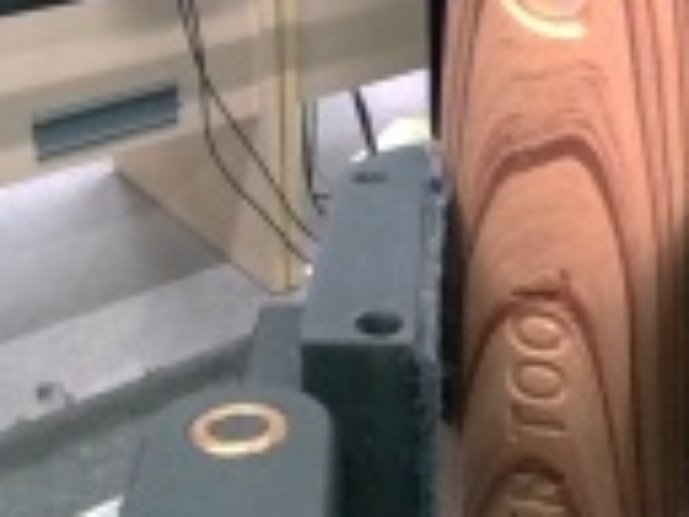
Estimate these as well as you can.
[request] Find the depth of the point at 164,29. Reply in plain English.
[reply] The depth of the point at 164,29 is 161.1 centimeters.
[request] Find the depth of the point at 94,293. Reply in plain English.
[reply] The depth of the point at 94,293 is 194.0 centimeters.
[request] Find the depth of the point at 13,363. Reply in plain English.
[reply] The depth of the point at 13,363 is 178.4 centimeters.
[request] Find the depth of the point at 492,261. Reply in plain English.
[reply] The depth of the point at 492,261 is 9.4 centimeters.
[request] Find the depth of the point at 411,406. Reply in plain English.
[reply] The depth of the point at 411,406 is 7.7 centimeters.
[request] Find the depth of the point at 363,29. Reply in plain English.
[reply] The depth of the point at 363,29 is 179.9 centimeters.
